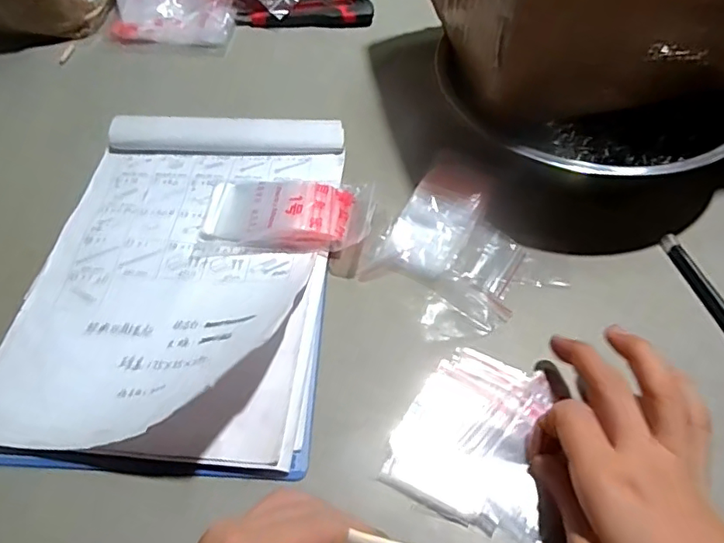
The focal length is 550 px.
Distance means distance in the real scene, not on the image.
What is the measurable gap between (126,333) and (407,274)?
0.210 m

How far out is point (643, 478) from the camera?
273 millimetres

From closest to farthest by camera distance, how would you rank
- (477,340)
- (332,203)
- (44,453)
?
(44,453)
(477,340)
(332,203)

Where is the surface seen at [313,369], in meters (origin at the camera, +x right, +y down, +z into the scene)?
(-0.033, 0.067, 0.375)

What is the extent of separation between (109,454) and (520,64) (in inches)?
14.47

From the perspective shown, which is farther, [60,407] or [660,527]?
[60,407]

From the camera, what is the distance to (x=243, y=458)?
0.336 metres

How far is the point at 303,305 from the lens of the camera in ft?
1.308

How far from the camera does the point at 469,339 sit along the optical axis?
1.283ft

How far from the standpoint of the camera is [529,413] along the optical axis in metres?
0.353

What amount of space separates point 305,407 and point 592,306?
0.216 metres

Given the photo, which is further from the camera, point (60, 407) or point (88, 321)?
point (88, 321)

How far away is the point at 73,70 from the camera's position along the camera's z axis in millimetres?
593

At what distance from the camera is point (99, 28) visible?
63.1 cm

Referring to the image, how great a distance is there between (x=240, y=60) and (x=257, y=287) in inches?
12.20

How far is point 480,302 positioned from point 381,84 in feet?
0.899

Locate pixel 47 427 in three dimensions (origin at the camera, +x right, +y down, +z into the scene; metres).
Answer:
(-0.196, 0.097, 0.340)

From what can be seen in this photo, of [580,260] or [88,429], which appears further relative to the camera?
[580,260]

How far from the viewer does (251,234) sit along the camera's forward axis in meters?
0.425

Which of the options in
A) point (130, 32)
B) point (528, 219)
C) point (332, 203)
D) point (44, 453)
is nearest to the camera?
point (44, 453)

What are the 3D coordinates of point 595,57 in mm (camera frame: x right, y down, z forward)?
(161, -147, 386)

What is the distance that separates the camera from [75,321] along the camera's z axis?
39.6 cm

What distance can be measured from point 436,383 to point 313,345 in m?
0.088
